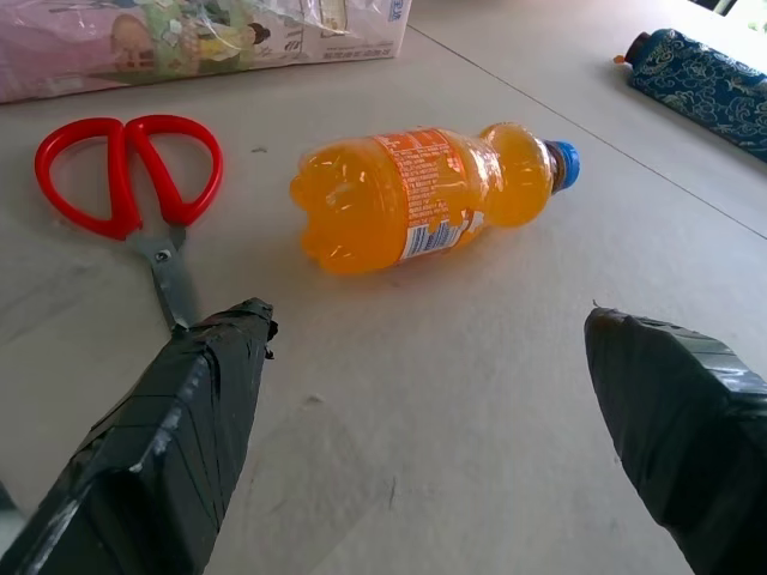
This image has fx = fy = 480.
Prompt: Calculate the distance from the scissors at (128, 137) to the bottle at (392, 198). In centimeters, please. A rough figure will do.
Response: Around 16 cm.

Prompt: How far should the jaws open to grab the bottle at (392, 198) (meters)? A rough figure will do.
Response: Around 0.05 m.

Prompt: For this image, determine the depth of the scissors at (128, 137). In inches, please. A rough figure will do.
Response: Around 10 in.

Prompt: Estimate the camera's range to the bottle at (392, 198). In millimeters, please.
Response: Around 185 mm.

